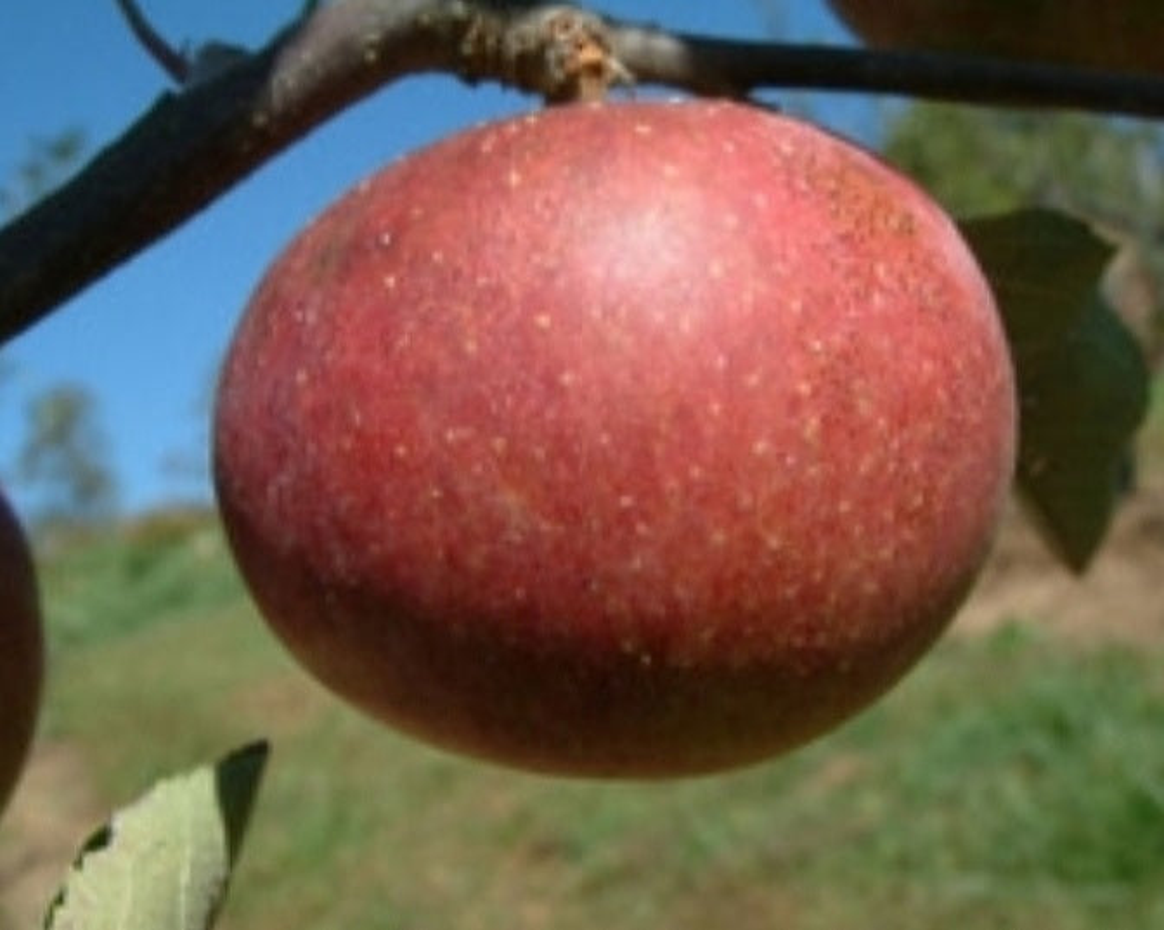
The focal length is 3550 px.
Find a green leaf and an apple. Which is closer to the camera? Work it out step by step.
Green leaf: at (1064, 373), depth ≈ 42.8 cm
Apple: at (617, 435), depth ≈ 31.7 cm
Comparison: 31.7 < 42.8
Answer: apple
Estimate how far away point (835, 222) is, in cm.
32.7
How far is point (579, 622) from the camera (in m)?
0.322
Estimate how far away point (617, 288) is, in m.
0.319
